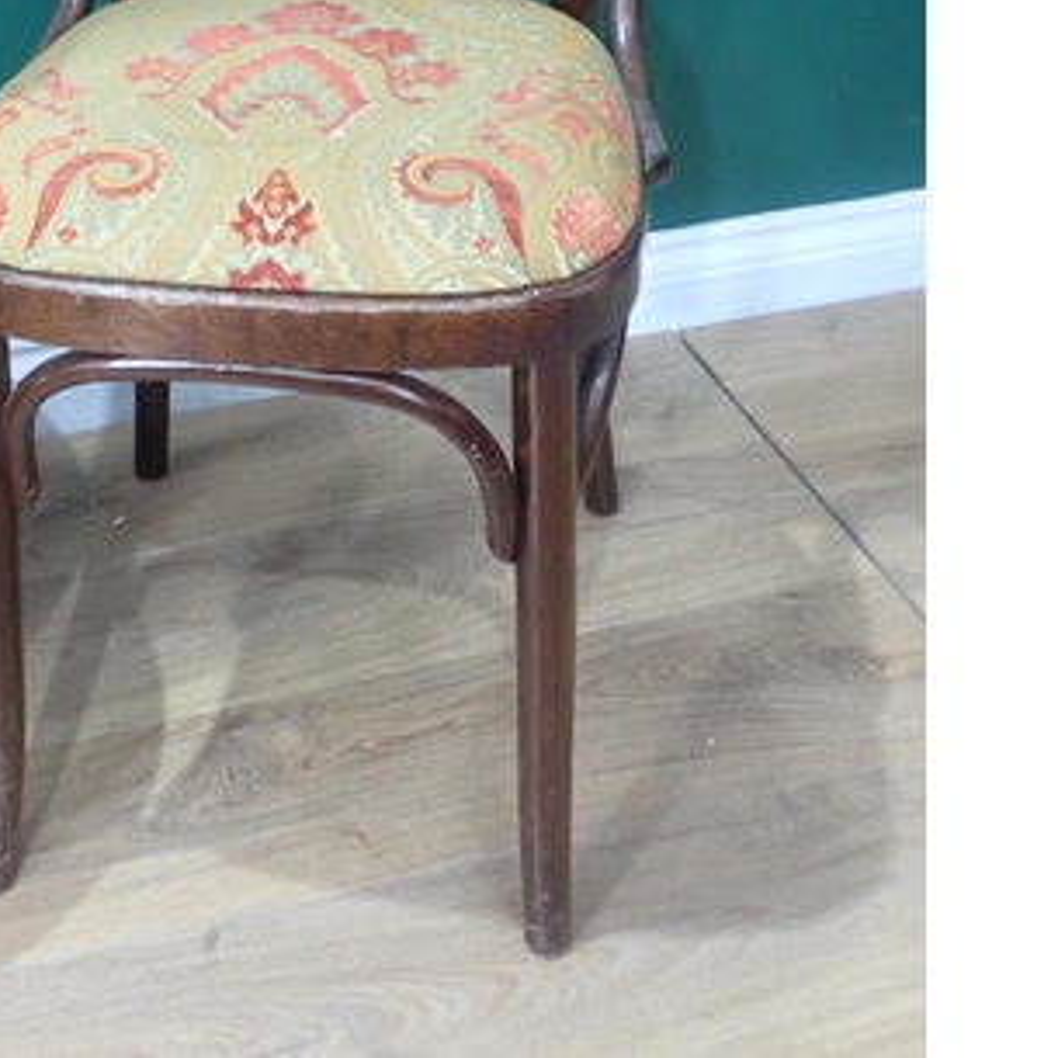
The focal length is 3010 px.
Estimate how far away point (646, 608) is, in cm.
206.7
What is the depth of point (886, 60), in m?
2.372
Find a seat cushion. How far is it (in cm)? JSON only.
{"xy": [303, 140], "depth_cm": 166.7}
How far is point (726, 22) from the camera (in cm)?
230.4
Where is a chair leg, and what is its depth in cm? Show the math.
Position in the image: (549, 640)
Edge pixels: (549, 952), (556, 355)
Apparent size = √((556 - 549)² + (952 - 355)²) = 597 px
Real size ≈ 34.0 cm
Distance = focal length · real size / apparent size = 3010 · 34.0 / 597 = 171.4 cm
